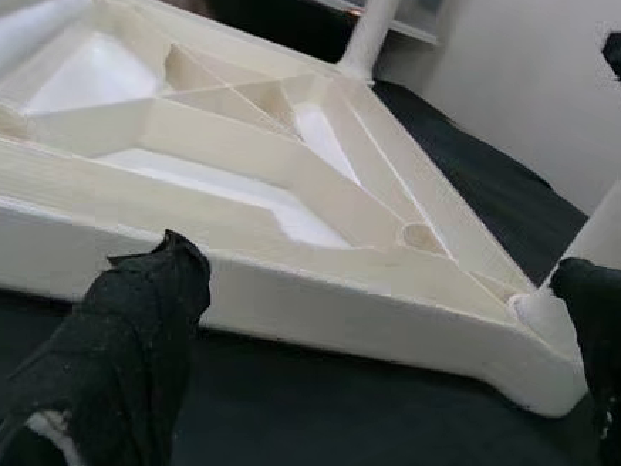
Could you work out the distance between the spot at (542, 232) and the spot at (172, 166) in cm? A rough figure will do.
30 cm.
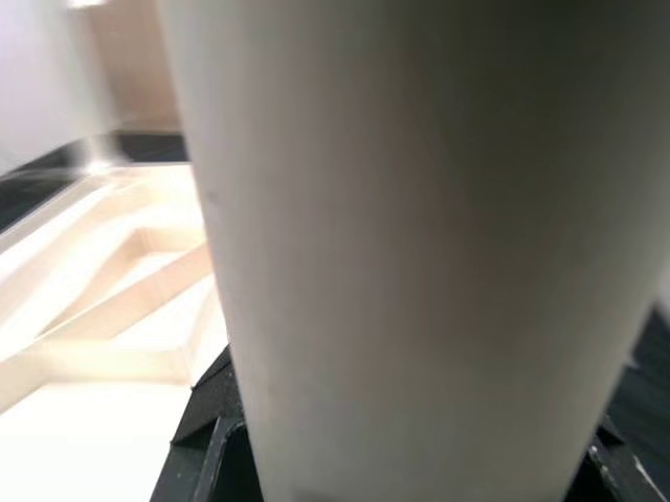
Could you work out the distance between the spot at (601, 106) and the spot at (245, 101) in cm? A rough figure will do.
3 cm.
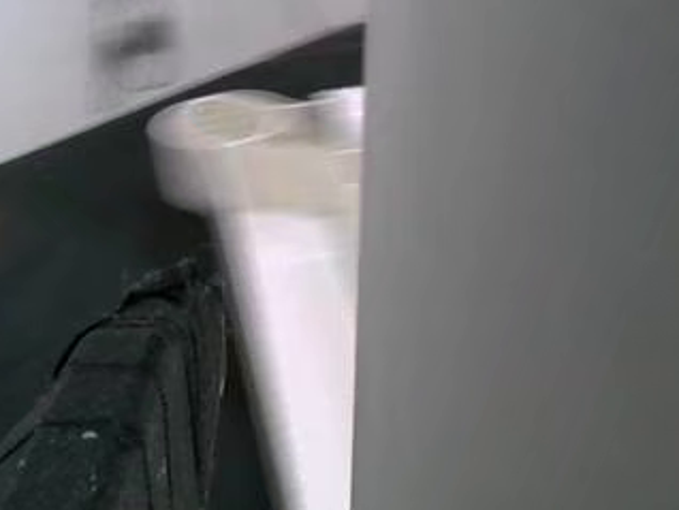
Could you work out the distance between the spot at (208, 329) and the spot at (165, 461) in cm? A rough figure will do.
2 cm.
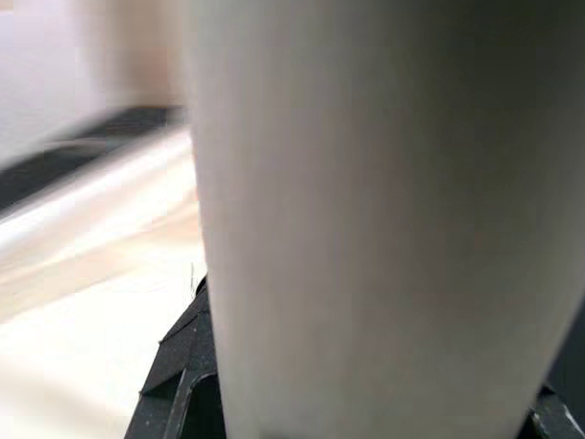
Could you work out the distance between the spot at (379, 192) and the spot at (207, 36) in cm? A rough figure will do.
3 cm.
